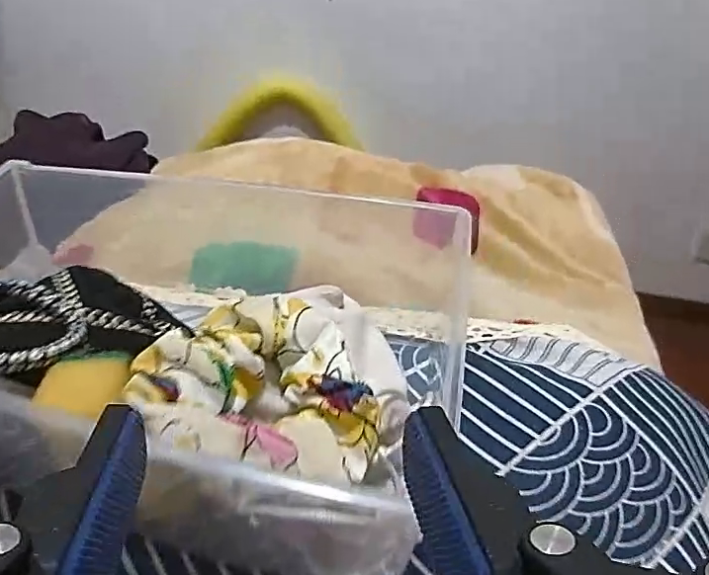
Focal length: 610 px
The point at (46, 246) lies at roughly 13.2 in from the camera.
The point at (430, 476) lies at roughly 4.0 in from the camera.
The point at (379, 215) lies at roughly 11.3 in from the camera.
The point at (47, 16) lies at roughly 57.6 in from the camera.
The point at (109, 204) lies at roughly 12.3 in from the camera.
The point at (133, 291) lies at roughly 10.2 in from the camera.
